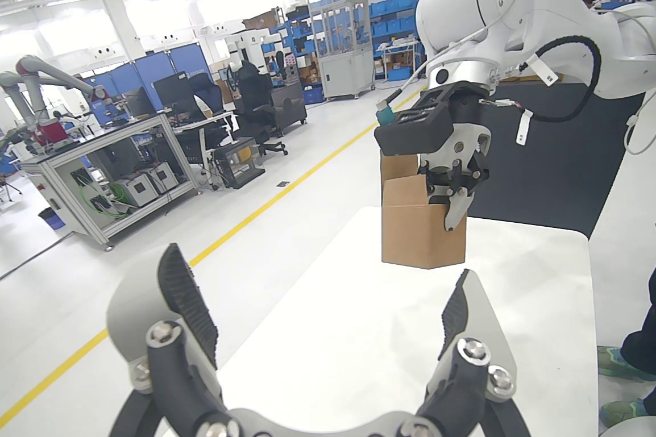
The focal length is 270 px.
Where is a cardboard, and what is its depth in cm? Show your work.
Position in the image: (415, 237)
Edges: (423, 175), (424, 268)
Span in pixels = √((424 − 423)² + (268 − 175)²) = 93 px
Actual span ≈ 11.5 cm
Distance = focal length × actual span ÷ span in pixels = 270 × 11.5 ÷ 93 = 33.4 cm
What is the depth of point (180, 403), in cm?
6.4
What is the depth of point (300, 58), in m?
6.096
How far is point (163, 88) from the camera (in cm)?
269.8
